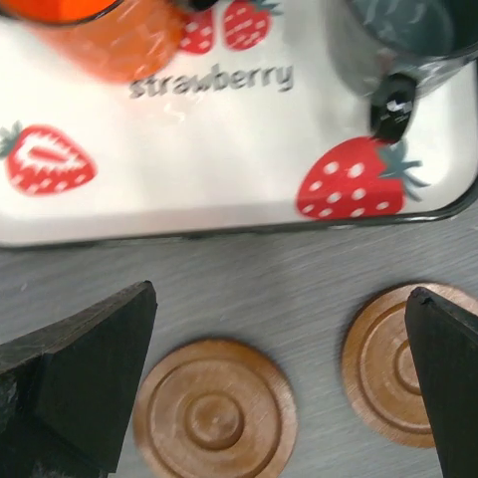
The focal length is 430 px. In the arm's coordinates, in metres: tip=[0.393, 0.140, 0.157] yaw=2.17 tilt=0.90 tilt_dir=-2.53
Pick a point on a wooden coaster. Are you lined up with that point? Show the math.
Wooden coaster: pixel (213, 410)
Going straight down, the gripper lands at: (286, 277)
Gap right in the picture ≈ -0.049 m
Gap up in the picture ≈ -0.089 m
Picture right, in the arm's axes = (cos(yaw), sin(yaw)) = (cos(2.17), sin(2.17)) = (-0.564, 0.826)
Picture up, in the arm's axes = (-sin(yaw), cos(yaw)) = (-0.826, -0.564)
Move = gap right × picture right + gap up × picture up = -0.049 × (-0.564, 0.826) + (-0.089) × (-0.826, -0.564) = (0.101, 0.010) m
Target = tip + move = (0.393, 0.140) + (0.101, 0.010) = (0.494, 0.150) m
Distance to move = √(0.101² + 0.010²) = 0.101 m
Lined up (within 0.02 m)? 0.101 ≥ 0.02, so no
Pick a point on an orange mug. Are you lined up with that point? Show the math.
Orange mug: pixel (117, 35)
Going straight down, the gripper lands at: (286, 277)
Gap right in the picture ≈ -0.086 m
Gap up in the picture ≈ 0.130 m
Picture right, in the arm's axes = (cos(yaw), sin(yaw)) = (cos(2.17), sin(2.17)) = (-0.564, 0.826)
Picture up, in the arm's axes = (-sin(yaw), cos(yaw)) = (-0.826, -0.564)
Move = gap right × picture right + gap up × picture up = -0.086 × (-0.564, 0.826) + 0.130 × (-0.826, -0.564) = (-0.059, -0.144) m
Target = tip + move = (0.393, 0.140) + (-0.059, -0.144) = (0.334, -0.004) m
Distance to move = √((-0.059)² + (-0.144)²) = 0.156 m
Lined up (within 0.02 m)? 0.156 ≥ 0.02, so no
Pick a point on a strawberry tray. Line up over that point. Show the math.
Strawberry tray: pixel (222, 146)
Going straight down, the gripper lands at: (286, 277)
Gap right in the picture ≈ -0.042 m
Gap up in the picture ≈ 0.088 m
Picture right, in the arm's axes = (cos(yaw), sin(yaw)) = (cos(2.17), sin(2.17)) = (-0.564, 0.826)
Picture up, in the arm's axes = (-sin(yaw), cos(yaw)) = (-0.826, -0.564)
Move = gap right × picture right + gap up × picture up = -0.042 × (-0.564, 0.826) + 0.088 × (-0.826, -0.564) = (-0.049, -0.084) m
Target = tip + move = (0.393, 0.140) + (-0.049, -0.084) = (0.344, 0.056) m
Distance to move = √((-0.049)² + (-0.084)²) = 0.097 m
Lined up before moving (within 0.02 m)? 0.097 ≥ 0.02, so no
